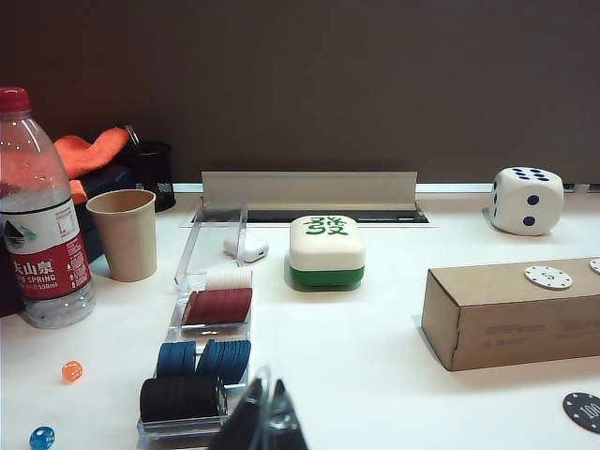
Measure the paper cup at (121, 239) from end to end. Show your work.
Actual span ≈ 10.8 cm
Edges: (120, 190), (122, 280)
Span in pixels = √((122 - 120)² + (280 - 190)²) = 90 px
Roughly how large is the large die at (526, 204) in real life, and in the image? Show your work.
Actual span ≈ 10.4 cm
Edges: (526, 167), (526, 234)
Span in pixels = 234 - 167 = 67 px
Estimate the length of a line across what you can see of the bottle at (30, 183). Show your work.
Actual span ≈ 23.0 cm
Edges: (8, 87), (63, 327)
Span in pixels = √((63 - 8)² + (327 - 87)²) = 246 px
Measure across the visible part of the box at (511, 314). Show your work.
Actual span ≈ 9.0 cm
Edges: (508, 264), (515, 363)
Span in pixels = √((515 - 508)² + (363 - 264)²) = 99 px
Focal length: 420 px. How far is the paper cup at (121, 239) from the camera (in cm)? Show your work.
Distance from the camera = focal length × actual span / span in pixels = 420 × 10.8 / 90 = 50.4 cm
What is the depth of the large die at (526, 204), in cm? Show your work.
Distance from the camera = focal length × actual span / span in pixels = 420 × 10.4 / 67 = 65.2 cm
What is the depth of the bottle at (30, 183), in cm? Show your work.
Distance from the camera = focal length × actual span / span in pixels = 420 × 23.0 / 246 = 39.3 cm
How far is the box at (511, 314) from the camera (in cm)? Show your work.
Distance from the camera = focal length × actual span / span in pixels = 420 × 9.0 / 99 = 38.2 cm
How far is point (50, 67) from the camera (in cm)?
67.7
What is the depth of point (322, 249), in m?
0.47
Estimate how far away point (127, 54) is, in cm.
66.9
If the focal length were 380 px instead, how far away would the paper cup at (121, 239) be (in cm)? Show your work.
Distance from the camera = focal length × actual span / span in pixels = 380 × 10.8 / 90 = 45.6 cm
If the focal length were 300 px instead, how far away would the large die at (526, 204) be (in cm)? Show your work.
Distance from the camera = focal length × actual span / span in pixels = 300 × 10.4 / 67 = 46.6 cm
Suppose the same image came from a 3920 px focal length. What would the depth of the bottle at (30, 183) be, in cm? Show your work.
Distance from the camera = focal length × actual span / span in pixels = 3920 × 23.0 / 246 = 366.5 cm
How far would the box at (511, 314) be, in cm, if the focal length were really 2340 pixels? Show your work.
Distance from the camera = focal length × actual span / span in pixels = 2340 × 9.0 / 99 = 212.7 cm
